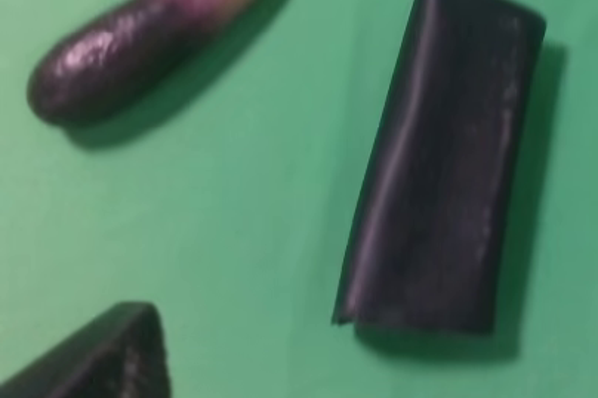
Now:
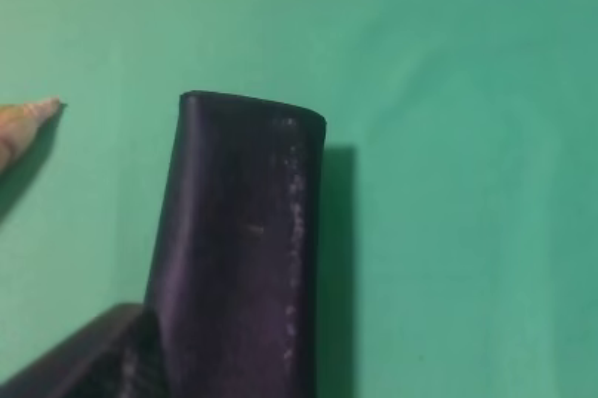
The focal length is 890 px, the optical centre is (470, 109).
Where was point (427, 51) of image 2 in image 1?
out of view
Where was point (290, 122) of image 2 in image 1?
[515, 23]
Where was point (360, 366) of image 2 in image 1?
[535, 265]
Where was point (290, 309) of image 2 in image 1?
[488, 211]
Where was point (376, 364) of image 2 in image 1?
[550, 268]
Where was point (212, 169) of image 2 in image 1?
[440, 60]
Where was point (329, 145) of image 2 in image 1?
[545, 43]
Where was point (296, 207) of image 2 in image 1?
[507, 114]
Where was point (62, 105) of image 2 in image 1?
out of view
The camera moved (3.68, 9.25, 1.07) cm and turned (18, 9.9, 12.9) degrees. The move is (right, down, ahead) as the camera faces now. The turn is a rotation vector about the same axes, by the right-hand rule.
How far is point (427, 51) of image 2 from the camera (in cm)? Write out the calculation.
Same point in image 1: out of view, so can't triangulate
Depth ≈ 48.7 cm
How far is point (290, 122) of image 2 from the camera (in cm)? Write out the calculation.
Same point in image 1: (515, 23)
Lens distortion: small
Without the rotation = (515, 23) rotated by (-18, -9.9, -12.9) degrees = (371, 314)
Shift in y = 314 − 122 = 192 px
Pixels from centre = 314 − 109 = 205 px
Depth = (focal length × move down − pixels from centre × move ahead) / shift = (890 × 9.25 − 205 × 1.07) / 192 = (8232.5 − 219.35) / 192 = 8013.15 / 192 = 41.7 cm
